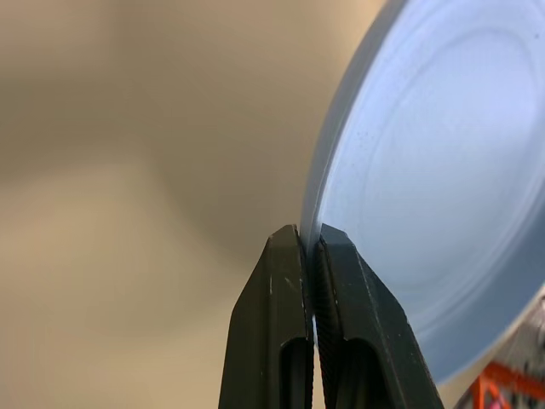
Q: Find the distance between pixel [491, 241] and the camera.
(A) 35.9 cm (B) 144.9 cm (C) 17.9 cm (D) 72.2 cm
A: C
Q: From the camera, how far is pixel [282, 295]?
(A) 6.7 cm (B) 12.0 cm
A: A
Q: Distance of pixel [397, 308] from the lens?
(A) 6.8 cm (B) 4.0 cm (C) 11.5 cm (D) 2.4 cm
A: A
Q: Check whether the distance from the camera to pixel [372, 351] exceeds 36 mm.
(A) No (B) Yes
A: B
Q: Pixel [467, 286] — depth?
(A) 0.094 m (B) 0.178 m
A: B
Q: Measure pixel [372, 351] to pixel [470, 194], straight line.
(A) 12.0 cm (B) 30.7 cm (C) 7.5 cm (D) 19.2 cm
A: A
